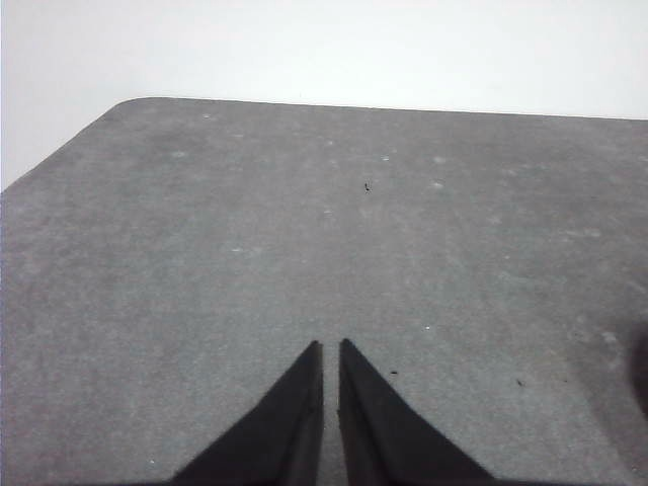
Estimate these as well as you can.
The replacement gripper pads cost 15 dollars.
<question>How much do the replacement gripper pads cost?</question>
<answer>15 dollars</answer>
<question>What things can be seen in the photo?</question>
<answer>There is a grey flat surface with a few small specks, a pale background, two dark gripper fingers, and part of a dark object at the right edge.</answer>
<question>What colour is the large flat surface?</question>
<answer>The large flat surface is grey.</answer>
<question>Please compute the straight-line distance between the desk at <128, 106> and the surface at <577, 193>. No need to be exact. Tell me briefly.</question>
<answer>24 inches</answer>
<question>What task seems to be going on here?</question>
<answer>No clear task can be seen, as the gripper is not visibly holding or handling anything.</answer>
